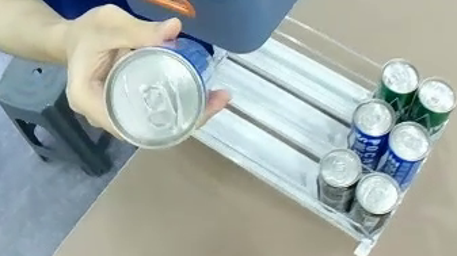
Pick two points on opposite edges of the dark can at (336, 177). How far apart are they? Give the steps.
True size ~ 4.6 cm
Endpoints: (319, 172), (355, 184)
Size in the image = sqrt((355 - 319)**2 + (184 - 172)**2) = 38 px
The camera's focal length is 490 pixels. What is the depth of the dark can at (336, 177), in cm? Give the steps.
Distance = focal length * true size / size in the image = 490 * 4.6 / 38 = 59.3 cm
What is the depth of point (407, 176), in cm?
61.5
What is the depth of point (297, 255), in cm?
67.8
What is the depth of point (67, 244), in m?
0.714
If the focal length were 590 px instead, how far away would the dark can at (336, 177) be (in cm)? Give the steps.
Distance = focal length * true size / size in the image = 590 * 4.6 / 38 = 71.4 cm
